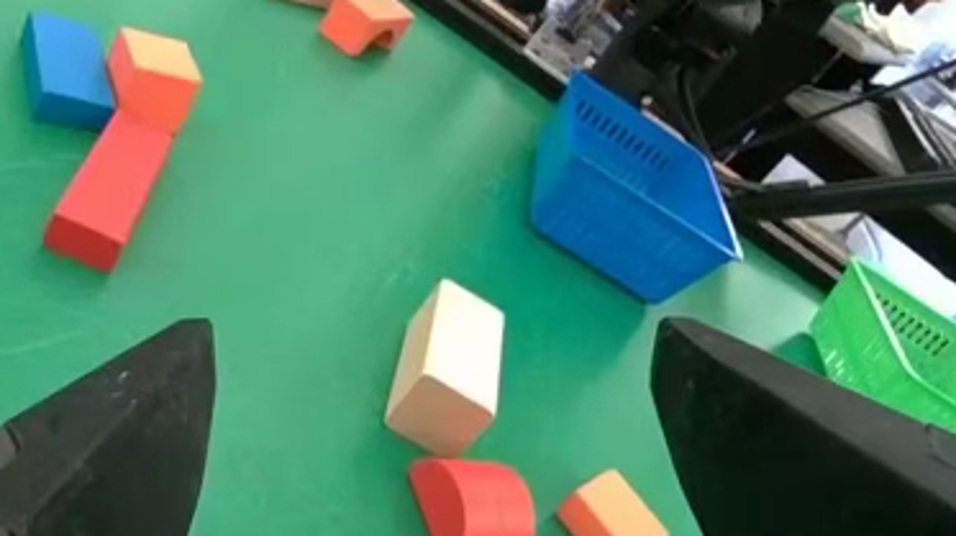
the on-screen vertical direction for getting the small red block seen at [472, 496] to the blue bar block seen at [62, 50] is up
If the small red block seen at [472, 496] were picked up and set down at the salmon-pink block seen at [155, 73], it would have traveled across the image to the left.
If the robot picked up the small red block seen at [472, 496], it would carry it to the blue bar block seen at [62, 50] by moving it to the left in the frame.
